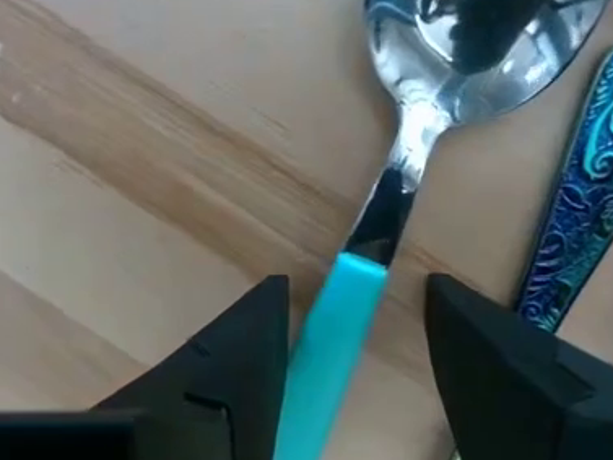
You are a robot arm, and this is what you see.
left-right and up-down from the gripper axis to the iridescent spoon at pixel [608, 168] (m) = 0.041 to the right / 0.030 up
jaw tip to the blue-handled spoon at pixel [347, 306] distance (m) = 0.010
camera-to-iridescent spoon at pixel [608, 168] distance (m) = 0.095
